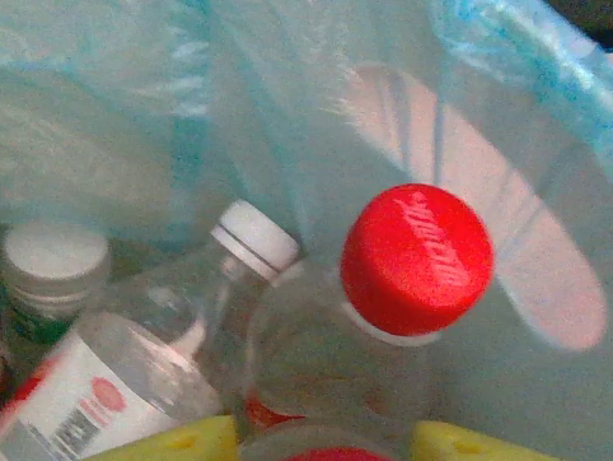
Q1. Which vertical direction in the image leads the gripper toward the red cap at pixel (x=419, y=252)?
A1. Up.

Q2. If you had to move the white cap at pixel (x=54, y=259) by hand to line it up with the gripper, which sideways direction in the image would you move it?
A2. Right.

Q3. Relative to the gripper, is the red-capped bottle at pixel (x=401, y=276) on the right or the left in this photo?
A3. Right.

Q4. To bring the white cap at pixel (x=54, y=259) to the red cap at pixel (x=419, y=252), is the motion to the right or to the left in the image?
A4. Right.

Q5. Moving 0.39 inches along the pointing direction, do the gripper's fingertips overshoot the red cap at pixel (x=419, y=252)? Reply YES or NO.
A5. NO.

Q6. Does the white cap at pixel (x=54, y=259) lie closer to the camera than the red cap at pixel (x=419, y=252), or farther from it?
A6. Farther.

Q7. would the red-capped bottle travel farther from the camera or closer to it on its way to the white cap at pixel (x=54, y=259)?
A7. Farther.

